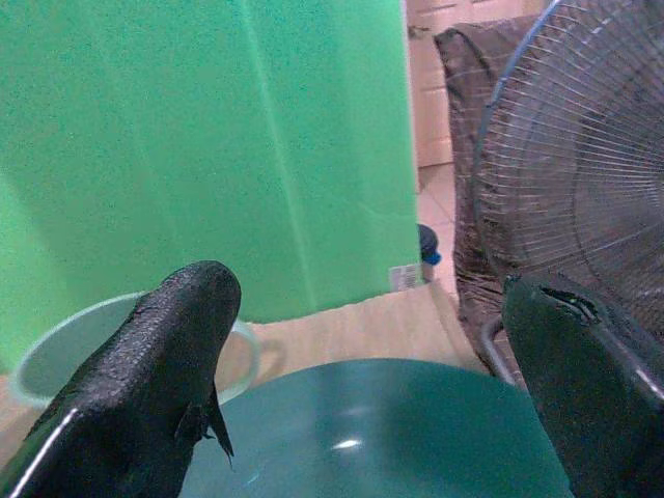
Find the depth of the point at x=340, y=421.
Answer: Around 0.226 metres
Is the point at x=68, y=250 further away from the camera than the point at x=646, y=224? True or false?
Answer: False
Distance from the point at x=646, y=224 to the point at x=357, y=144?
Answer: Around 0.336 metres
